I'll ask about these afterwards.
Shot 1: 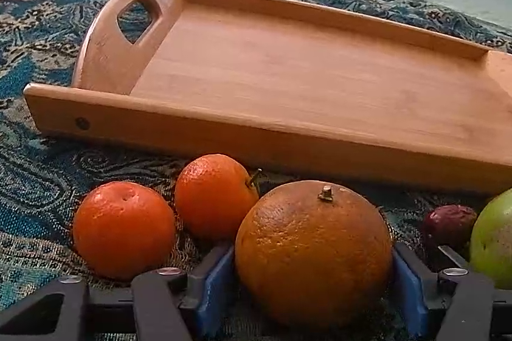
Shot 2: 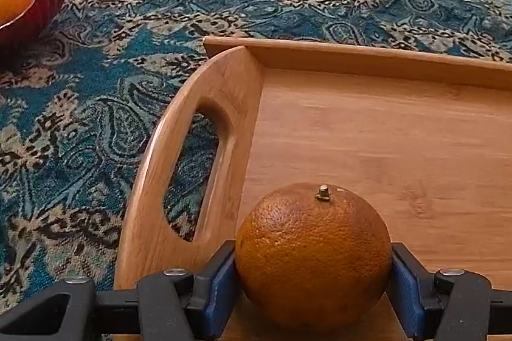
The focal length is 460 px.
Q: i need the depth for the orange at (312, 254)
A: 12.1 cm
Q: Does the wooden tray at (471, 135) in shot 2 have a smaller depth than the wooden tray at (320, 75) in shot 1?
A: yes
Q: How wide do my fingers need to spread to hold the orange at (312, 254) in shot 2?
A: 4.6 cm
